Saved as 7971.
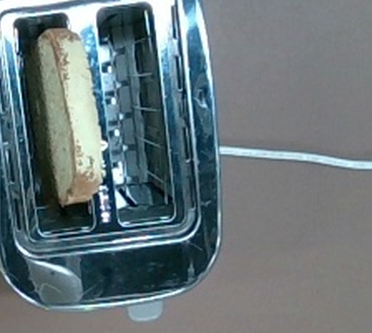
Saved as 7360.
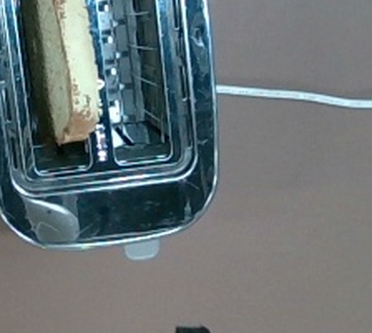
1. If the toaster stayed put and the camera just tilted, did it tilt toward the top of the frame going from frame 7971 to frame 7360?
no
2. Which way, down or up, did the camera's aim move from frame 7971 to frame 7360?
down
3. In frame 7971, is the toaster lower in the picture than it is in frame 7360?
yes
